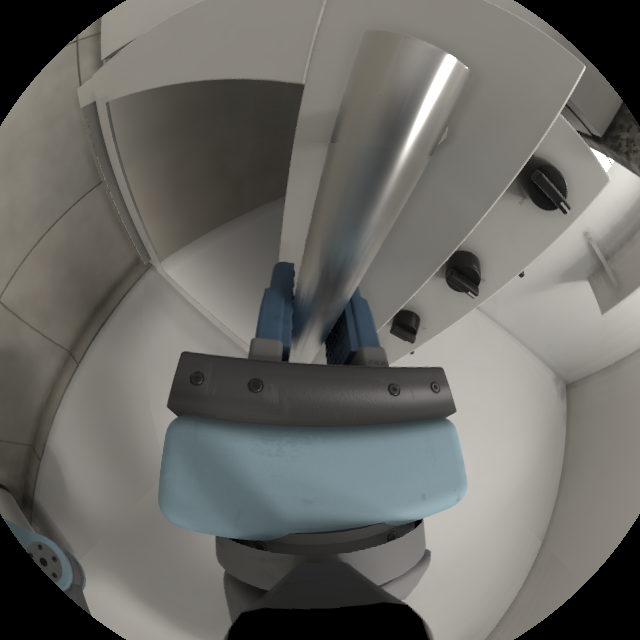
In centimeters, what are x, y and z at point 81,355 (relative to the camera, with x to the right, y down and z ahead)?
(-79.6, 11.8, 44.1)

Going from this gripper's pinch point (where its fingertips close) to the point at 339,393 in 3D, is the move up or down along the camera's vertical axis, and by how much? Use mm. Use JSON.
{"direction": "down", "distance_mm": 38}

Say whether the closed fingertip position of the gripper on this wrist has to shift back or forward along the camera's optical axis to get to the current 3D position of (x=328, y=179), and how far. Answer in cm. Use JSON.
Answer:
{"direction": "back", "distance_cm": 8.8}

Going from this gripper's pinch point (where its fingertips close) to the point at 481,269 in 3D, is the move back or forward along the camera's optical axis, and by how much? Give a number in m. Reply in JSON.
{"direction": "forward", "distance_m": 0.049}

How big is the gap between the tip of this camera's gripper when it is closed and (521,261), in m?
0.199

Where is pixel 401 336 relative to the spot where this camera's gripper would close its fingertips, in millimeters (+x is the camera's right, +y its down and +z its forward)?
(108, 37, 141)

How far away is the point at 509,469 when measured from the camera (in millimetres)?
562

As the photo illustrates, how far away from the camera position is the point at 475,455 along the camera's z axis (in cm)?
57.9

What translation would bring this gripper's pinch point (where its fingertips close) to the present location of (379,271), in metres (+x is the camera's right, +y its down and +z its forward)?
(0.041, -0.013, 0.000)

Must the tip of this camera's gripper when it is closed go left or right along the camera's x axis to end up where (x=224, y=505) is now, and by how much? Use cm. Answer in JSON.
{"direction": "left", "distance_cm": 1.7}

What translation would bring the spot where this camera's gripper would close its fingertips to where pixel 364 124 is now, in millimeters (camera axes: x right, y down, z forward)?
(13, -17, -102)

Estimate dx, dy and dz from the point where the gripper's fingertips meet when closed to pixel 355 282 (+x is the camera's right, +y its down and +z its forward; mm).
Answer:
(17, 5, -60)

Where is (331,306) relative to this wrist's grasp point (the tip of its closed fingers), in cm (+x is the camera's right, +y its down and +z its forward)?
(1.0, 1.2, -5.0)

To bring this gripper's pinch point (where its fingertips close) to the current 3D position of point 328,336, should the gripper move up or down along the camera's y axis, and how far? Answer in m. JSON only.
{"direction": "down", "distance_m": 0.026}

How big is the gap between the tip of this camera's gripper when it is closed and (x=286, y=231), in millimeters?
53

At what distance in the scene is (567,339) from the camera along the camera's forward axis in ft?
2.211

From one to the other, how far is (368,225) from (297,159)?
88mm

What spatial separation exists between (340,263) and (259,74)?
11.9 centimetres

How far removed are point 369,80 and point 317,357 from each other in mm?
280

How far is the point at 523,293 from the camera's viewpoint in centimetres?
69.5
